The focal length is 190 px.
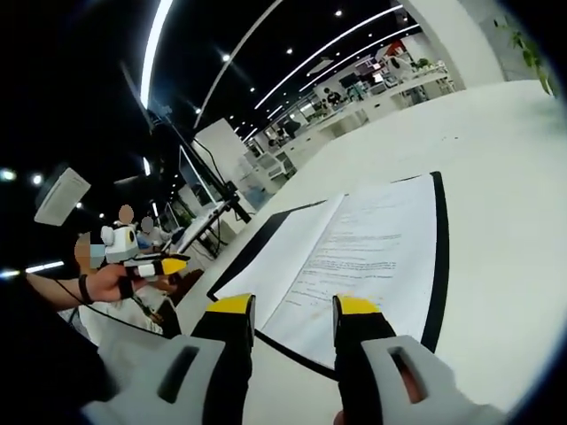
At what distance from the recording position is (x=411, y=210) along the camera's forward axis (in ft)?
0.723

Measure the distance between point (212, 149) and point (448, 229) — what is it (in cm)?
478.7

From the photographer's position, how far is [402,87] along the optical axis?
169.4 centimetres

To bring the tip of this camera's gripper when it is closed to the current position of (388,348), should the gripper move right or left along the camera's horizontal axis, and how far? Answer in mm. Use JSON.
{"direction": "right", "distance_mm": 34}

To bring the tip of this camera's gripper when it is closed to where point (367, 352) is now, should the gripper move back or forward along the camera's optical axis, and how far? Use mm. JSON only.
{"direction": "back", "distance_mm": 73}

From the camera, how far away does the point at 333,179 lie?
52.3 centimetres

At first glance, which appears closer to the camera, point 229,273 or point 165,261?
point 165,261

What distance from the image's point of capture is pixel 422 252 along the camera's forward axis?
0.529ft

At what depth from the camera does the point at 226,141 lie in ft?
14.257

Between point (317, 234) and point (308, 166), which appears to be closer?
point (317, 234)

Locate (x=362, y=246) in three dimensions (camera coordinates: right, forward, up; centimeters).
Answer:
(9.5, 23.3, -4.0)

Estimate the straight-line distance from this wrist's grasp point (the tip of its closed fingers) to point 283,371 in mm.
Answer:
111

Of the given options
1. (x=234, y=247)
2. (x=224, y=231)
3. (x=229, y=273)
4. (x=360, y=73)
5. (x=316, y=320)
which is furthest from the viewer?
(x=360, y=73)

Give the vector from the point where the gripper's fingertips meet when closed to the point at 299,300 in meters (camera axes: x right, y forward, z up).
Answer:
(0.007, 0.096, -0.045)

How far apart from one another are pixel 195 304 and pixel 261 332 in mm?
316

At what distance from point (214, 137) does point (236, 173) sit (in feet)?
3.914

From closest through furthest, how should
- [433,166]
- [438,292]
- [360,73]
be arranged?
[438,292]
[433,166]
[360,73]

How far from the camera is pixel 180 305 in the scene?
0.481 m

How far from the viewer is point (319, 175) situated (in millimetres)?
638

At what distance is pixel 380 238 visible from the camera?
22.1 centimetres

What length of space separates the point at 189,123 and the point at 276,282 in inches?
186.73

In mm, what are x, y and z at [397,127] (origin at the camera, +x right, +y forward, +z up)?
(391, 552, 330)

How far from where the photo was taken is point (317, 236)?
12.68 inches

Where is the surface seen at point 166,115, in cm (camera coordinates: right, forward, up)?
(-53.6, 59.1, 43.8)

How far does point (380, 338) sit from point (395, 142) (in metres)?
0.548

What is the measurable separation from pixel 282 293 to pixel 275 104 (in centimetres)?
610.2

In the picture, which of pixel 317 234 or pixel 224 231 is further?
pixel 224 231
